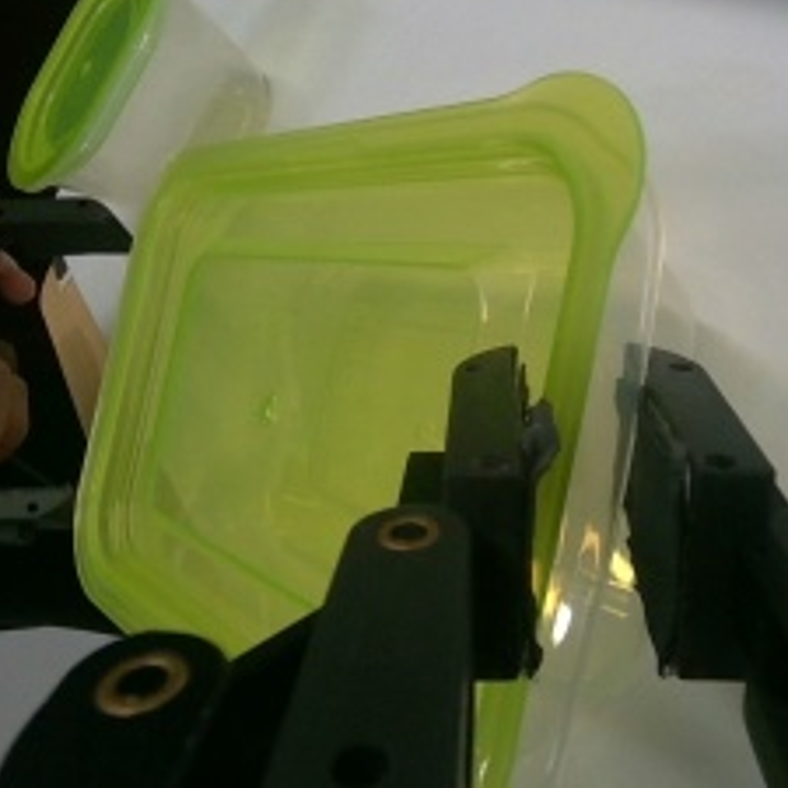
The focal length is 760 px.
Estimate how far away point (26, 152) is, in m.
0.295
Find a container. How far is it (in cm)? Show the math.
Position in the image: (148, 89)
Endpoints: (19, 188), (212, 21)
Size in pixels = sqrt((212 - 19)**2 + (188 - 21)**2) = 255 px
Real size ~ 9.5 cm
Distance from the camera = focal length * real size / size in pixels = 760 * 9.5 / 255 = 28.3 cm
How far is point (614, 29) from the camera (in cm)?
19.8
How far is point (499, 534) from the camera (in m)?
0.076
